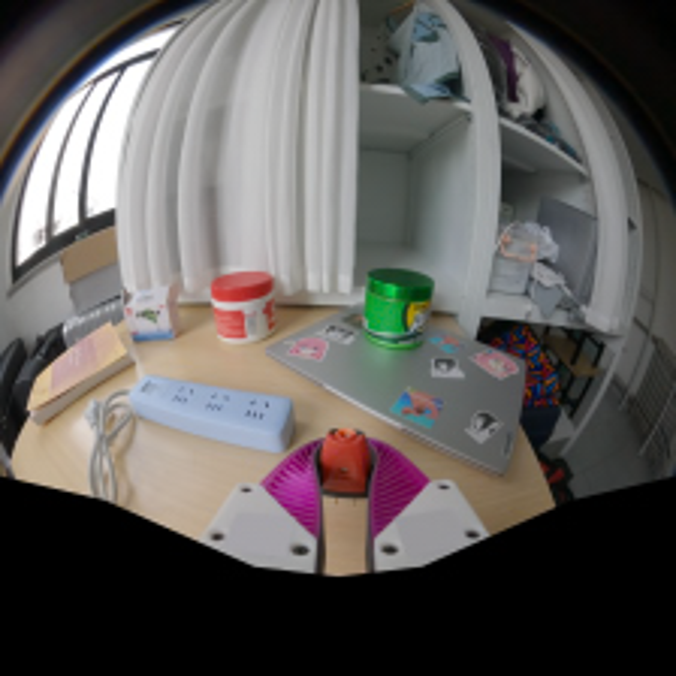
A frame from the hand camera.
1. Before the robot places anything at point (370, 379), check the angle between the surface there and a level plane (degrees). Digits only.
0
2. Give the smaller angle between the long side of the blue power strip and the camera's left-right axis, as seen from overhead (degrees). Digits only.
5
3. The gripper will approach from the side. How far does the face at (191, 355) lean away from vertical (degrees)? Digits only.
90
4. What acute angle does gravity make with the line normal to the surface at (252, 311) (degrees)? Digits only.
87
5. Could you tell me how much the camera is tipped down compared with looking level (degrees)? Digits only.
29
